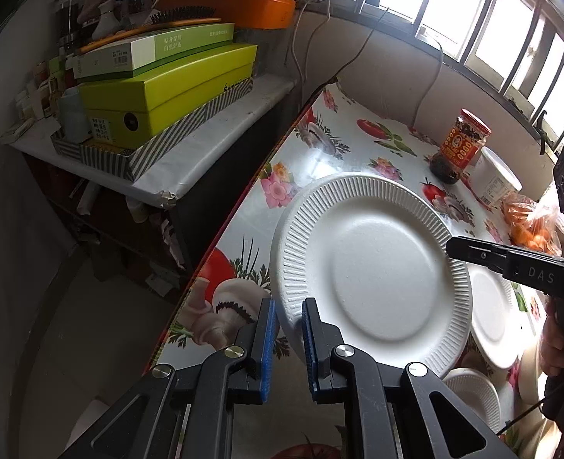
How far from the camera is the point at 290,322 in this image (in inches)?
4.56

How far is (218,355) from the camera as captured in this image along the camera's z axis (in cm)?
7.2

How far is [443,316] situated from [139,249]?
0.567 metres

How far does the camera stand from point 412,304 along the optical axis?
149mm

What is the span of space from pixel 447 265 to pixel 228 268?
7.20 inches

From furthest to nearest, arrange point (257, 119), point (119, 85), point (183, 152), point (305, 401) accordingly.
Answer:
point (257, 119), point (183, 152), point (119, 85), point (305, 401)

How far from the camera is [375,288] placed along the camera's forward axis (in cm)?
15.0

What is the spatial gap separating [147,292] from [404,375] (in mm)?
890

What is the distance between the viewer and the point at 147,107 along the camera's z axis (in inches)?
7.82

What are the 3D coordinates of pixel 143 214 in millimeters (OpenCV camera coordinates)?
(-329, -39, 497)

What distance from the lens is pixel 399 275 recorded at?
15.8 centimetres

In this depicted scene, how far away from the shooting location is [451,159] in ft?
1.050

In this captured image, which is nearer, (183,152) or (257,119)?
(183,152)

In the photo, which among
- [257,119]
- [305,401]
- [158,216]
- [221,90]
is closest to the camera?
[305,401]

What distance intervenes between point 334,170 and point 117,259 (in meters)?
0.815

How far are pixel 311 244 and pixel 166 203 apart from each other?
0.544 ft

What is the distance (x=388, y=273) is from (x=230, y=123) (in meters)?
0.303

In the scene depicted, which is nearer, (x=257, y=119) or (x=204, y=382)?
(x=204, y=382)

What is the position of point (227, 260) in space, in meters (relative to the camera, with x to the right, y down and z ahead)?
(-0.042, 0.024, 0.181)

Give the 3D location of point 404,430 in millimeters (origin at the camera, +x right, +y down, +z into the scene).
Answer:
(38, 62, 46)

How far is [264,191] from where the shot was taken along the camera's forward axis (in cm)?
22.4

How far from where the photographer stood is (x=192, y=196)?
0.303m

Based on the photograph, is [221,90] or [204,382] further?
[221,90]
